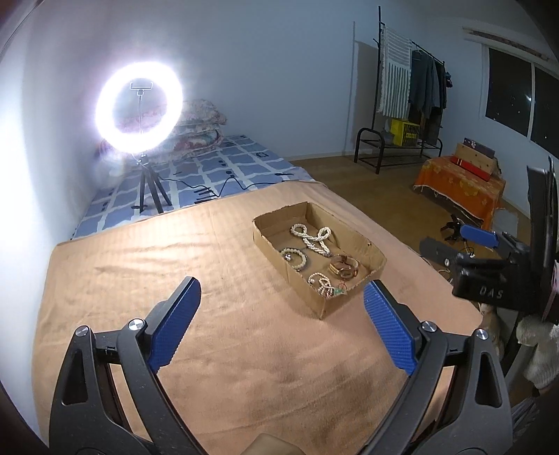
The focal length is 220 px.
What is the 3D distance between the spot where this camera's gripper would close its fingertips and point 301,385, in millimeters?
230

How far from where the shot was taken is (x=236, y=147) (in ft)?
4.20

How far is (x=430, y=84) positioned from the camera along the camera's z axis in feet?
4.76

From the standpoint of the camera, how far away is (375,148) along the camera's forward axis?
2.30 m

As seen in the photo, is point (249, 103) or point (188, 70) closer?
point (188, 70)

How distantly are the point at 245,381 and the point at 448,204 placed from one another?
1877 mm

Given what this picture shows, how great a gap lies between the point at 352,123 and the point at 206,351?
7.804 ft

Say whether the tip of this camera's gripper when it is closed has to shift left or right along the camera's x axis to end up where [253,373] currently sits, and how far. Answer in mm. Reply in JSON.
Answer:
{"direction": "left", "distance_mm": 38}

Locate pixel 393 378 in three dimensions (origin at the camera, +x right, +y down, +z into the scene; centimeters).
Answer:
(17.7, 24.5, 23.4)

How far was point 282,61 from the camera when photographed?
143.0 cm

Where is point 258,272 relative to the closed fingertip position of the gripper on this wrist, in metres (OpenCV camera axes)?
(-0.044, 0.069, 0.296)

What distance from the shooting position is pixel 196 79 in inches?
48.94

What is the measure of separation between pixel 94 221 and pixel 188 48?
1.33 metres

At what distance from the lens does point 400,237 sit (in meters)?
1.06

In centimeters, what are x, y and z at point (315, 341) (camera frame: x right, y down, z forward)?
(5.6, 19.1, 30.4)

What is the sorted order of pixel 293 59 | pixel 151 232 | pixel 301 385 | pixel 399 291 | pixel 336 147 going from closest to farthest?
pixel 301 385 < pixel 399 291 < pixel 151 232 < pixel 293 59 < pixel 336 147

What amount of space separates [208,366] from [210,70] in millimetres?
1708

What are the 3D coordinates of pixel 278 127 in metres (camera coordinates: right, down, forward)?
(-0.016, -0.824, 1.777)

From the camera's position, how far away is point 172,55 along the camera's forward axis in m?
1.05

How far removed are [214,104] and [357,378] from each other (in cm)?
173.5

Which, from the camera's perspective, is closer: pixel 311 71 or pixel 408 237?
pixel 408 237

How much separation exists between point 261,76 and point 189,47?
638 mm

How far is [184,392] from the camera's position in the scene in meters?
0.21

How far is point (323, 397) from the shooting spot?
0.22m

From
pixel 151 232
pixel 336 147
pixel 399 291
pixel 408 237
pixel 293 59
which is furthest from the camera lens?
pixel 336 147

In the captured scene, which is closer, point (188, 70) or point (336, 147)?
point (188, 70)

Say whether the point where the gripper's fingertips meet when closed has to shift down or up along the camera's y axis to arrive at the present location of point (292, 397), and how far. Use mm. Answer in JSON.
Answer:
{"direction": "down", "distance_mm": 210}
